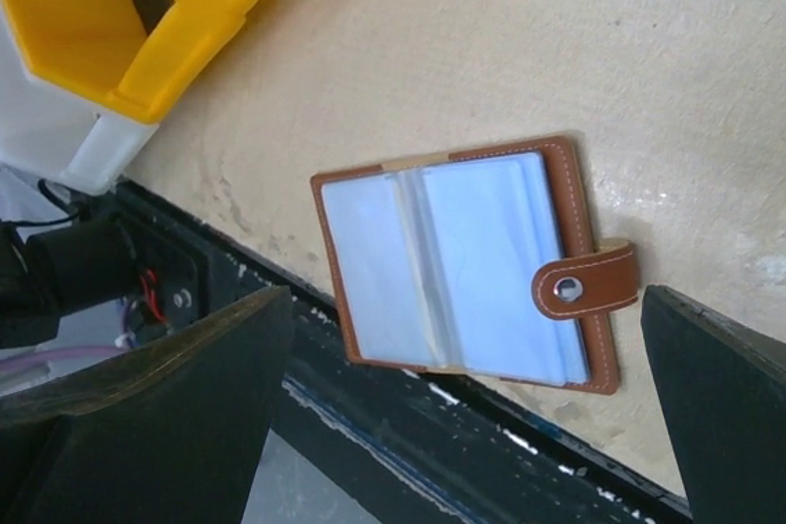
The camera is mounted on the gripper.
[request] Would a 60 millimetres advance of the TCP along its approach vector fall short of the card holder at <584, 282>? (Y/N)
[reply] N
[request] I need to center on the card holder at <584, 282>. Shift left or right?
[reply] Right
